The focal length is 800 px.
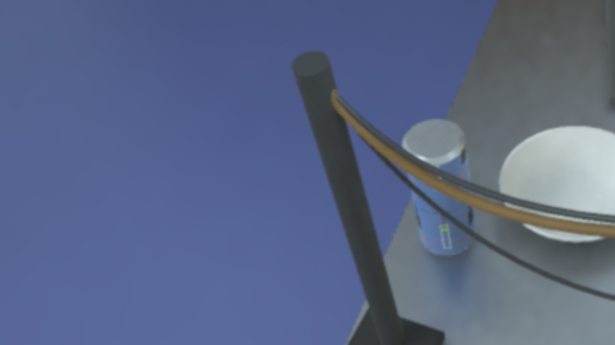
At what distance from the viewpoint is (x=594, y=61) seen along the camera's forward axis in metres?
0.869

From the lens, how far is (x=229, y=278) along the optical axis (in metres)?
1.750

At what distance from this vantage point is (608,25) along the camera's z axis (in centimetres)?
88.4

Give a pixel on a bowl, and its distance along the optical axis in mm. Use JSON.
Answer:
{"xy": [578, 176], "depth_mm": 760}

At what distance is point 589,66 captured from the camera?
2.836 feet
